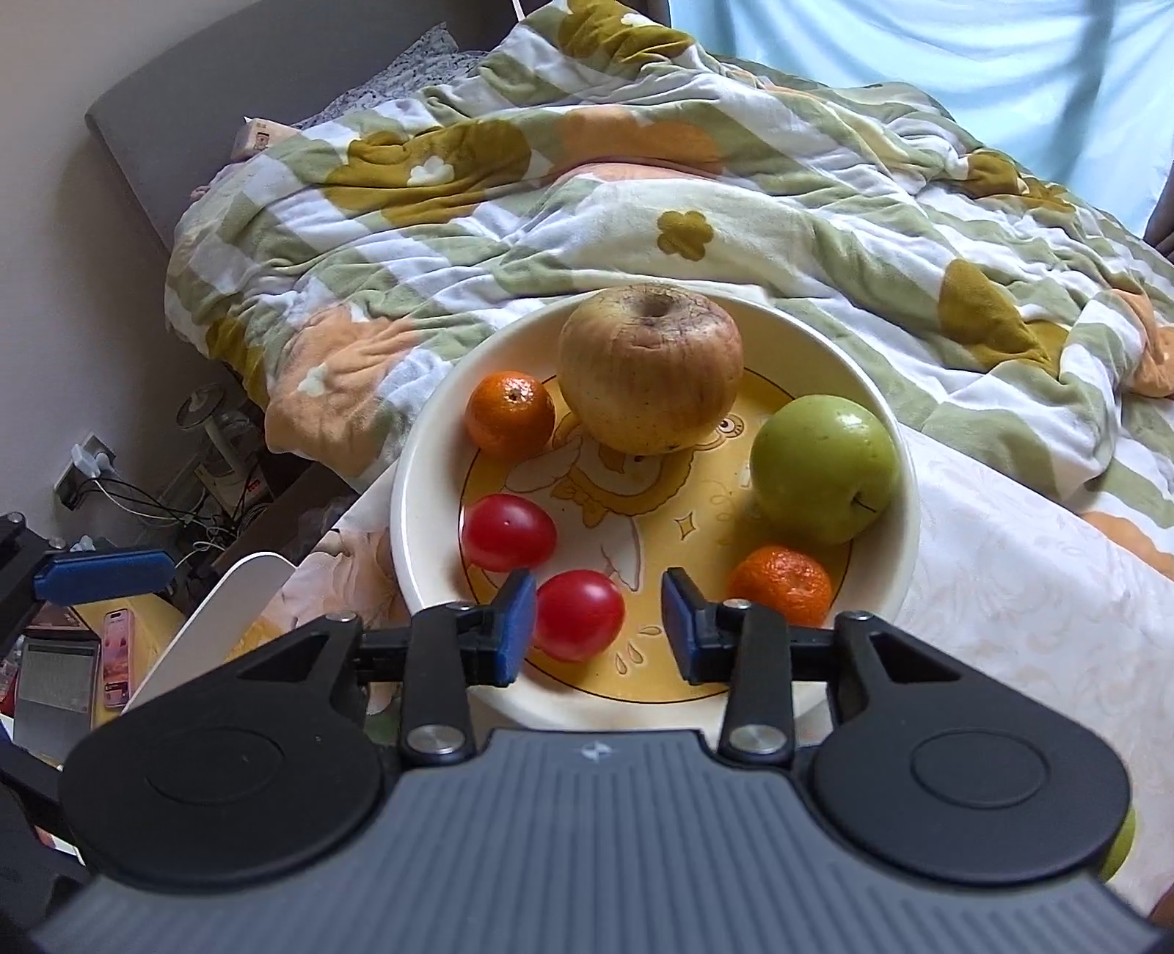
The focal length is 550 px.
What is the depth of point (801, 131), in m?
0.621
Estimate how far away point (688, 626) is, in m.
0.108
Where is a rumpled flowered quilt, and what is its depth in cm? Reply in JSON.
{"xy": [514, 220], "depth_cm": 68.6}
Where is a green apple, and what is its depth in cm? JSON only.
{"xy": [826, 470], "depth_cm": 16.8}
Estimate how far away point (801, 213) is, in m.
0.536
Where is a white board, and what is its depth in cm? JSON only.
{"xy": [213, 617], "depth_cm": 17.7}
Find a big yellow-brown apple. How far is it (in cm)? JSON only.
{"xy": [650, 367], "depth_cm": 18.0}
